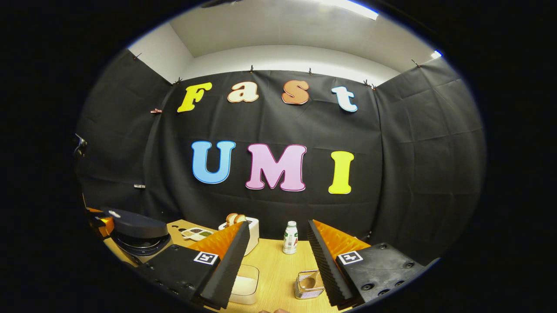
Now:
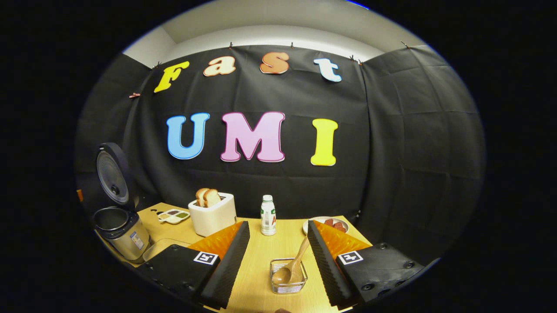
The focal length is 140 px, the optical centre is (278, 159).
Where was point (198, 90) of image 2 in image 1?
[223, 116]
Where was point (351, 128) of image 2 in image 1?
[366, 158]
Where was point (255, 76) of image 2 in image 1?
[278, 106]
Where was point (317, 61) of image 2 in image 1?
[334, 90]
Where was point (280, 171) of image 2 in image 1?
[300, 199]
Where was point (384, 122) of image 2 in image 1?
[395, 150]
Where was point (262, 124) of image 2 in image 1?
[285, 156]
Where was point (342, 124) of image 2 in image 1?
[357, 155]
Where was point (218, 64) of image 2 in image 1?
[241, 89]
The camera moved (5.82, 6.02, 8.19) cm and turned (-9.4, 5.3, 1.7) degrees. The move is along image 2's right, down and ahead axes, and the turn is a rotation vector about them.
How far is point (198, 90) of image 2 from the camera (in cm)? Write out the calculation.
In image 1: (223, 116)
Lens distortion: too large to triangulate
Estimated depth ≈ 74.1 cm
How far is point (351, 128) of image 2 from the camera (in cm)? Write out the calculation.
In image 1: (366, 158)
Lens distortion: too large to triangulate
Estimated depth ≈ 84.3 cm
